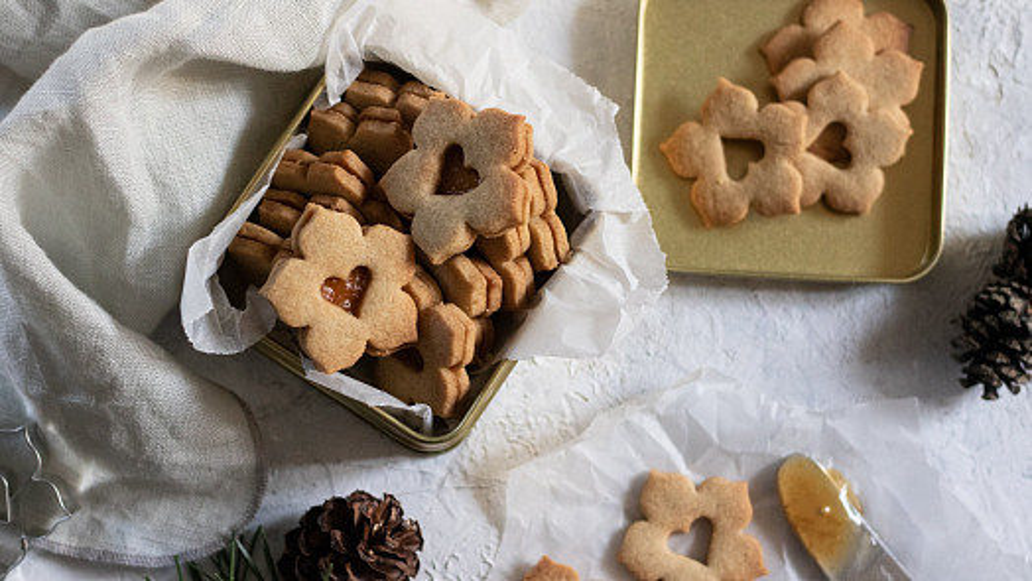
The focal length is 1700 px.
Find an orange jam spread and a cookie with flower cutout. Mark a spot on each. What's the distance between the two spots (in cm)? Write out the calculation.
Orange jam spread: pixel (818, 509), depth ≈ 71.0 cm
Cookie with flower cutout: pixel (345, 288), depth ≈ 63.7 cm
Difference across the image ≈ 21.1 cm
Depth difference = 71.0 - 63.7 = 7.3 cm
Total distance = √(difference across the image² + depth difference²) = √(21.1² + 7.3²) = 22.3 cm
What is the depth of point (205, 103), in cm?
66.2
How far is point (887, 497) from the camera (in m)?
0.721
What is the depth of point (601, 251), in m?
0.660
